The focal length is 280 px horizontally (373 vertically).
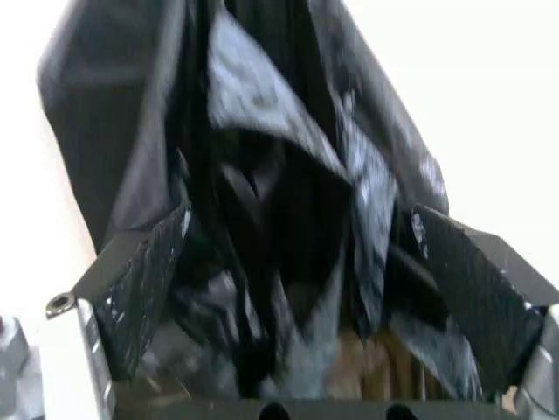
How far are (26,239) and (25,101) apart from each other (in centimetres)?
9.0

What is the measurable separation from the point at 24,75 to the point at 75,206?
8.4 centimetres

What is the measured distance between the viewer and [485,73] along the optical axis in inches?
14.05

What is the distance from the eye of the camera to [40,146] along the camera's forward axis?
8.81 inches

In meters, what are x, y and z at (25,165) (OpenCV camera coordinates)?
(-0.200, -0.027, 0.224)

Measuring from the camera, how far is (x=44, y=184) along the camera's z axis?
0.766 feet

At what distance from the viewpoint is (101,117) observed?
21.1cm

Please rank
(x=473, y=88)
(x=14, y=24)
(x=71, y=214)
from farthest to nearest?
(x=473, y=88)
(x=71, y=214)
(x=14, y=24)

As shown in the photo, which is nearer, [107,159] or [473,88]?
[107,159]

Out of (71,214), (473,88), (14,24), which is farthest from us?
(473,88)

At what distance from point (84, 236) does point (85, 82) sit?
0.111 metres

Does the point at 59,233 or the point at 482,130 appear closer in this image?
the point at 59,233

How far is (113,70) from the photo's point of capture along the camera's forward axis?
203 mm

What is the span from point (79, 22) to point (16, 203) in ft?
0.411

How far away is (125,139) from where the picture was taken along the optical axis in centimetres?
21.2

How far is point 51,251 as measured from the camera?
254 millimetres

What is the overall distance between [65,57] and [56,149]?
0.198 feet

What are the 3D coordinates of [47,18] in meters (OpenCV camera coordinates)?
(-0.162, -0.102, 0.199)

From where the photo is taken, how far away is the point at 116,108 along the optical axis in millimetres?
208

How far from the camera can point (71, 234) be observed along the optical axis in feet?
0.837

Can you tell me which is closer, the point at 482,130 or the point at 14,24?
the point at 14,24

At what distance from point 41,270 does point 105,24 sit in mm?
178

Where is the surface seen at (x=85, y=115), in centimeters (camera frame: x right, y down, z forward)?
(-14.4, -5.4, 21.0)
